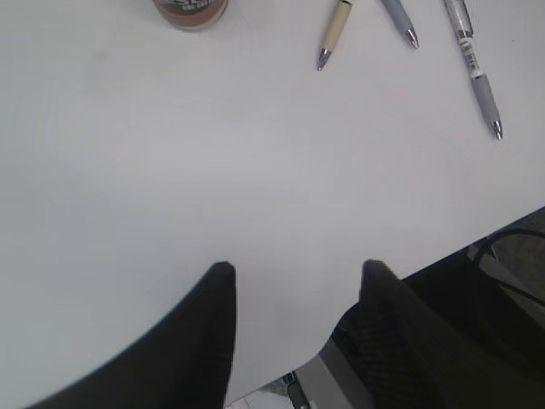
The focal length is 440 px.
How far does the camera sit from the pens at [472, 51]? -> About 370 millimeters.
left or right of the gripper, the pens at [472, 51]? -> Right.
how far up or down should you move the gripper, in its own frame, to line up on the pens at [472, 51]? -> Up: 36 millimeters.
